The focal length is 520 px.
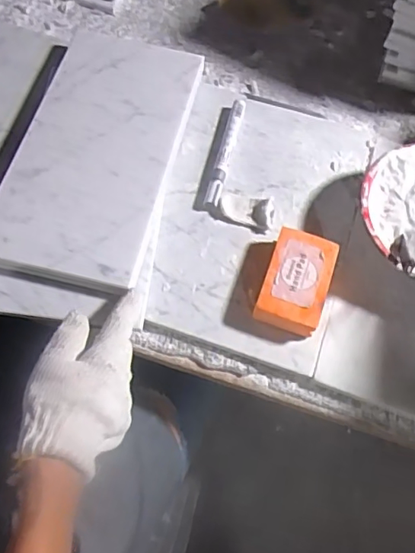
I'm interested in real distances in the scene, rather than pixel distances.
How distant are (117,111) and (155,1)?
0.796ft

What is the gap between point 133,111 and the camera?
56.5 centimetres

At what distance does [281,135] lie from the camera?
60.4cm

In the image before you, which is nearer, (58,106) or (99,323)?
(99,323)

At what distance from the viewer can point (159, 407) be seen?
0.546m

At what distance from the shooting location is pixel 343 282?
0.522 metres

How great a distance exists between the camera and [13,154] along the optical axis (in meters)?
0.544

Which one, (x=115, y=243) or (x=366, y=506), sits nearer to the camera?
(x=115, y=243)

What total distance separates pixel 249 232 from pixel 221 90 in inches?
8.14

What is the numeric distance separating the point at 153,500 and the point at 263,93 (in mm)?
482

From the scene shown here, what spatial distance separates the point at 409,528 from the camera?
1128 mm

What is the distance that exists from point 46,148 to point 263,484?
37.05 inches

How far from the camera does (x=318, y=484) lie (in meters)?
1.180

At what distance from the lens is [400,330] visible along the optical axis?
0.509 metres

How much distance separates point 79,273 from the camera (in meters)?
0.478

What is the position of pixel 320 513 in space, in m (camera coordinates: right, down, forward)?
(0.251, 0.522, 1.171)

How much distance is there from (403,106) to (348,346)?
0.334 meters

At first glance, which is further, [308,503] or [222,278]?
[308,503]

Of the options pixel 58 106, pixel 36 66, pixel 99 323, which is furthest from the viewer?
pixel 36 66

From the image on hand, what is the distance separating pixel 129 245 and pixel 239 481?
87.9 cm

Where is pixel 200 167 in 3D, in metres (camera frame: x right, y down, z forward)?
(-0.008, -0.120, 0.575)

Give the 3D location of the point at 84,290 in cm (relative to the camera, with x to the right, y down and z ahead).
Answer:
(-11.6, 1.3, 48.9)

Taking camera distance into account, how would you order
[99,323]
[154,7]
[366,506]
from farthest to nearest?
[366,506]
[154,7]
[99,323]
